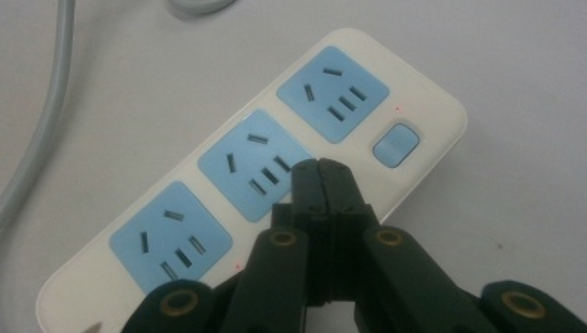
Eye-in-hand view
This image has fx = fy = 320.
For the spot at pixel (x=543, y=207) and the spot at pixel (x=189, y=17), which is farther from the camera? Answer: spot at pixel (x=189, y=17)
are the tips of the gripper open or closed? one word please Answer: closed
Is it the case that the spot at pixel (x=344, y=177) is closer to the camera than the end socket seen at (x=333, y=94)? Answer: yes
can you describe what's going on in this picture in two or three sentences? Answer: a white power strip with three blue socket panels and a blue switch lies diagonally on a plain pale grey surface. a black gripper reaches in from the bottom and covers part of the strip. a grey cable runs along the left side.
What's the depth of the spot at pixel (x=407, y=0) in this frame in millimetres? Roughly is fine. Just the number. Answer: 179
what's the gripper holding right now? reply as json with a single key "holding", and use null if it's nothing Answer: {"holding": null}
